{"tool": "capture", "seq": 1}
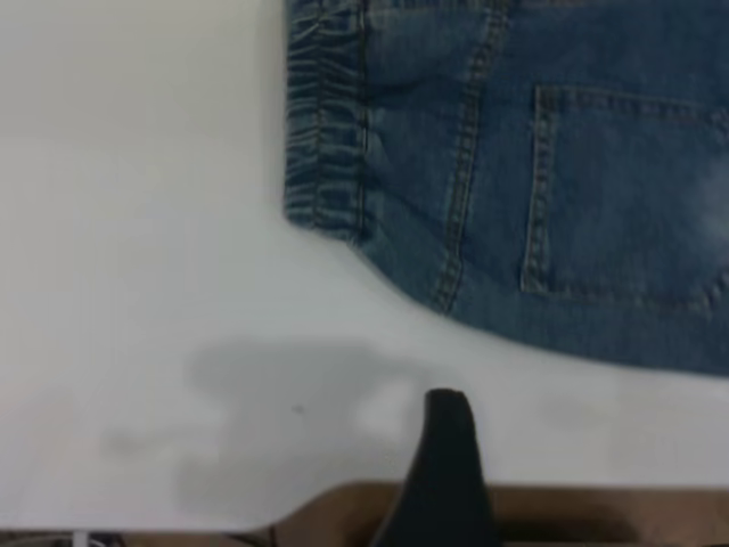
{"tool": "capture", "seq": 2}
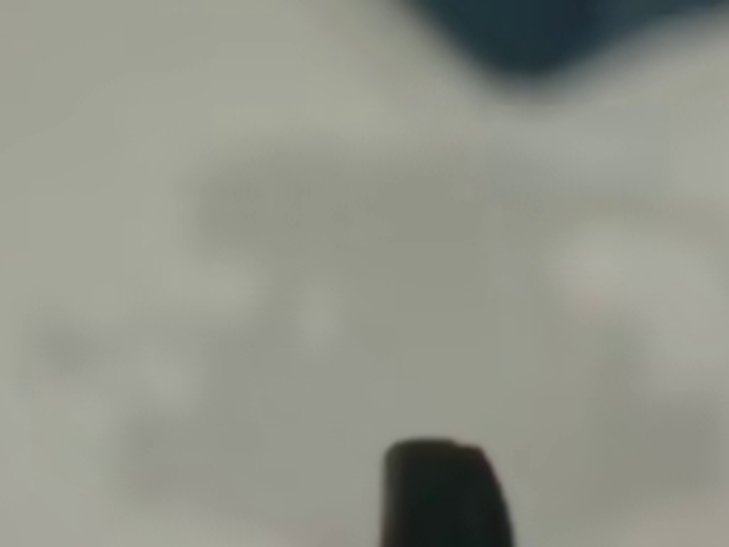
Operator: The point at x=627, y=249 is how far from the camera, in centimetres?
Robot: 52.2
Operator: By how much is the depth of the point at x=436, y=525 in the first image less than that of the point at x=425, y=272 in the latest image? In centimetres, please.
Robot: 43.3
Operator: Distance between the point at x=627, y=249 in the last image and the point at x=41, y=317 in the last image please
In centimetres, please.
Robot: 17.4
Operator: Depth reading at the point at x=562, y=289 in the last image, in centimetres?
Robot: 52.0
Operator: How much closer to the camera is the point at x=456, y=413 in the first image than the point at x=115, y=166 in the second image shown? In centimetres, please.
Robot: 39.4
